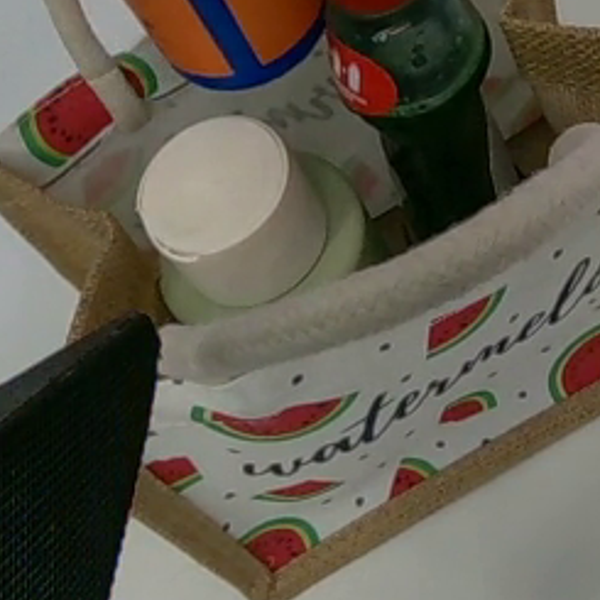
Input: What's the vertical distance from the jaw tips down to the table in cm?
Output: 22.1
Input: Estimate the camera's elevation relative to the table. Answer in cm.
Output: 35.2
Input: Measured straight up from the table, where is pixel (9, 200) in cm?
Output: 13.5
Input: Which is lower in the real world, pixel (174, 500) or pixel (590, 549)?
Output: pixel (590, 549)
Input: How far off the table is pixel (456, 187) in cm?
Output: 10.2
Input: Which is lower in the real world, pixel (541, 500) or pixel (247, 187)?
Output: pixel (541, 500)
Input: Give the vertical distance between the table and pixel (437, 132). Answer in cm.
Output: 12.9
